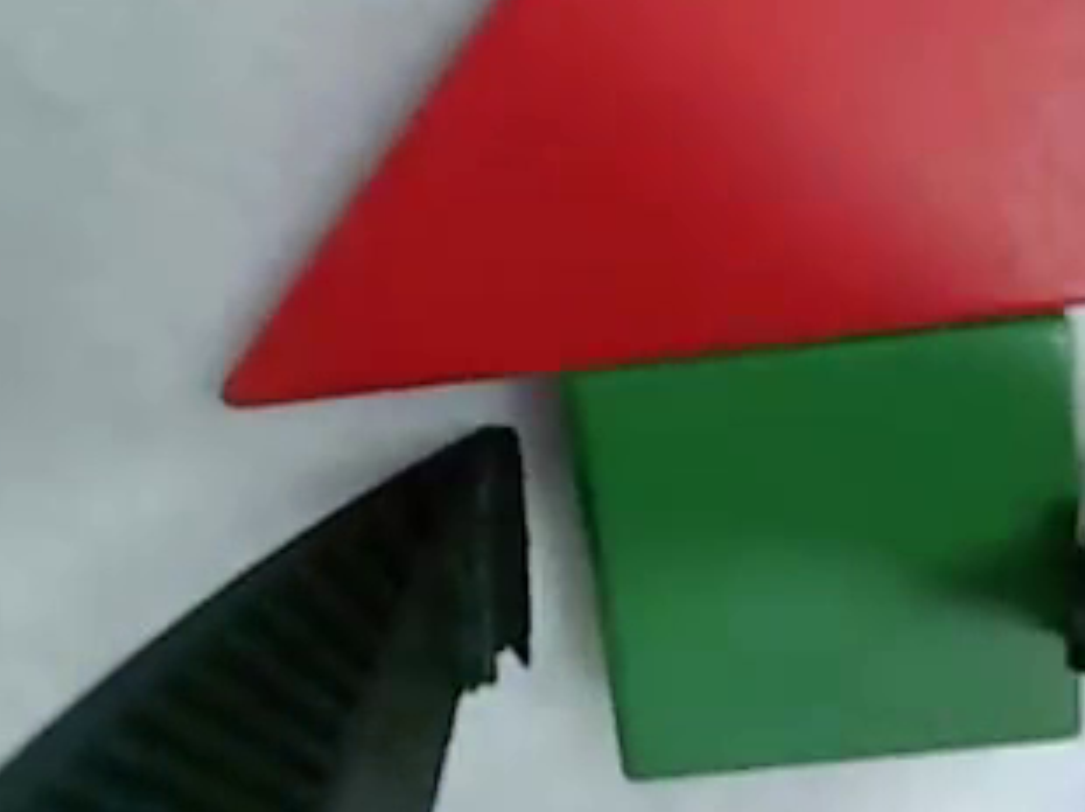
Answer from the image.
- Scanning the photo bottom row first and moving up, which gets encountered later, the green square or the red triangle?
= the red triangle
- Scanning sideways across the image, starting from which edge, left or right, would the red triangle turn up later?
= left
